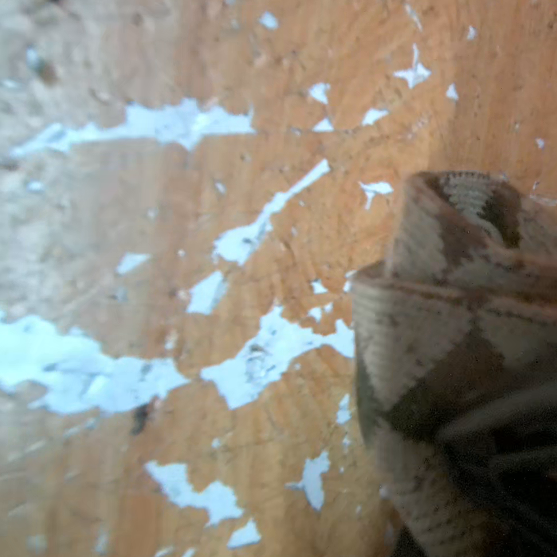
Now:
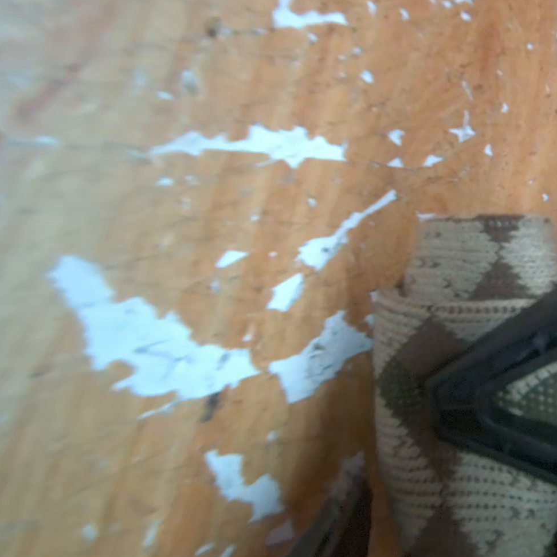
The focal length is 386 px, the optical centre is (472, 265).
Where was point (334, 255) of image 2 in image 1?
[258, 246]
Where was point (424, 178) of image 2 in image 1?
[365, 140]
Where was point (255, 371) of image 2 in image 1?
[184, 379]
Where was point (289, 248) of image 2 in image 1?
[200, 244]
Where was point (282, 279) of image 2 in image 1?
[198, 280]
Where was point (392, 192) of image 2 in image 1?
[324, 162]
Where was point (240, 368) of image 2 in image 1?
[166, 377]
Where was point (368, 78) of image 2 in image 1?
[270, 23]
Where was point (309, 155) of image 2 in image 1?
[207, 131]
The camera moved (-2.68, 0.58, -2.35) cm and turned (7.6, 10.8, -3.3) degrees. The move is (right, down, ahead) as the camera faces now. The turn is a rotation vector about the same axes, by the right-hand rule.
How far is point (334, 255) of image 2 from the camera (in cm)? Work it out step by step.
Same point in image 1: (258, 246)
Lens distortion: small
Without the rotation = (258, 246) rotated by (-7.6, -10.8, 3.3) degrees = (151, 282)
Shift in x = 151 - 334 = -183 px
Pixels from centre = 151 - 472 = -321 px
Depth = (focal length * move right - pixels from centre * move ahead) / shift = (386 * (-2.68) - (-321) * (-2.35)) / (-183) = (-1034.48 - 754.35) / (-183) = -1788.83 / (-183) = 9.8 cm
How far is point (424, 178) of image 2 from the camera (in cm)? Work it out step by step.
Same point in image 1: (365, 140)
Lens distortion: small, but non-square pixels can throw off triangulation
Estimated depth ~ 11.0 cm
